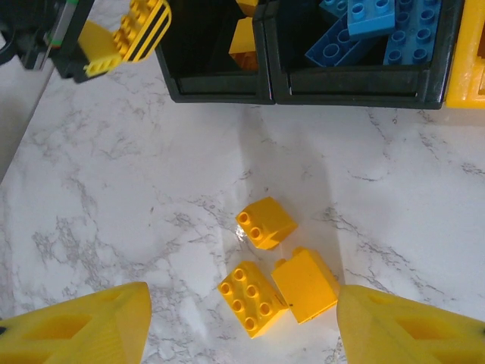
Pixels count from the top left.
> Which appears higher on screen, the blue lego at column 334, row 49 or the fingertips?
The blue lego at column 334, row 49.
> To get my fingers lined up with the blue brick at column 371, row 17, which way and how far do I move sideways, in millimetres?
90 mm to the right.
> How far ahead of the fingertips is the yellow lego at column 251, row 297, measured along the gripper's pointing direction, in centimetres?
9.5 cm.
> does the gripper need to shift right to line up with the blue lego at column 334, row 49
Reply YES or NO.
YES.
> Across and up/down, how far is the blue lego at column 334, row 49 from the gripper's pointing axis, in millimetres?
73 mm to the right; 71 mm up.
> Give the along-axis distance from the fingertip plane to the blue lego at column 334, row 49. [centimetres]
20.0 cm.
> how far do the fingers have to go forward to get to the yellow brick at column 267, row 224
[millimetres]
124 mm.
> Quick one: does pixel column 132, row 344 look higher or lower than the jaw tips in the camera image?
Lower.
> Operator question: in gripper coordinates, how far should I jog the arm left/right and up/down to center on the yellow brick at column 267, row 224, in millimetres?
17 mm to the right; 50 mm down.
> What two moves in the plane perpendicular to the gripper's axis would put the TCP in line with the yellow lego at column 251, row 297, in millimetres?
5 mm to the right; 96 mm down.
